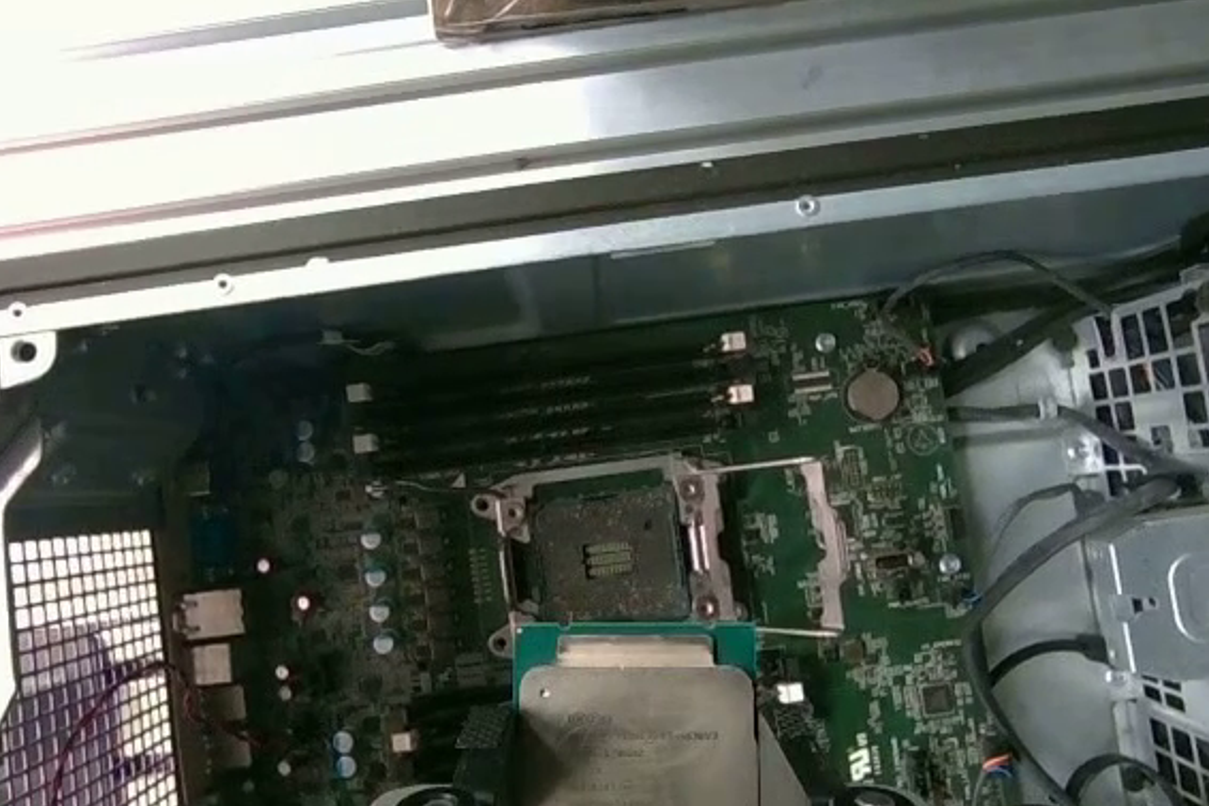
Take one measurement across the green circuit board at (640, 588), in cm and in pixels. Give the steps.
Physical size ≈ 28.4 cm
Opposite edges: (246, 623), (969, 559)
Apparent size = √((969 - 246)² + (623 - 559)²) = 726 px
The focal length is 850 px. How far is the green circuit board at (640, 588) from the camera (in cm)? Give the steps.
Depth = focal length × physical size / apparent size = 850 × 28.4 / 726 = 33.3 cm
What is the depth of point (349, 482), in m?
0.343
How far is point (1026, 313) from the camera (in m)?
0.357
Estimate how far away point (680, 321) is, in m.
0.342
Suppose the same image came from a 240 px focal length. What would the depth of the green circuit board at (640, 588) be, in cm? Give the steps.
Depth = focal length × physical size / apparent size = 240 × 28.4 / 726 = 9.4 cm
